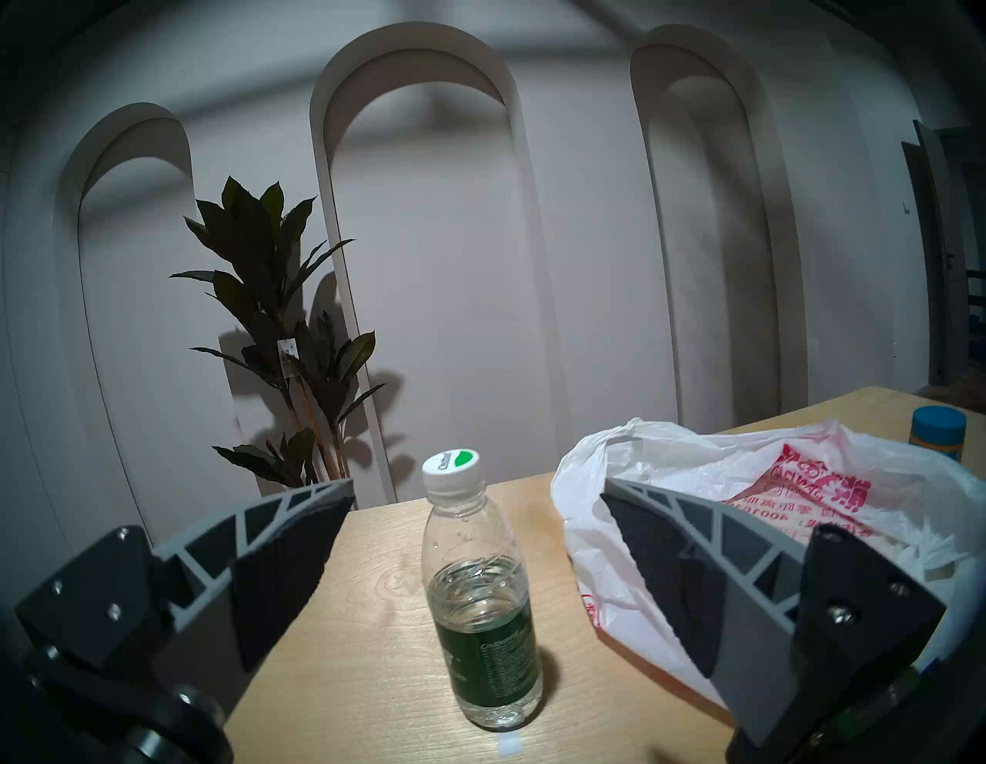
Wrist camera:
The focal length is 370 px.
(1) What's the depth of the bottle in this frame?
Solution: It's 0.188 metres away.
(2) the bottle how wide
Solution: Looks like 0.057 metres.
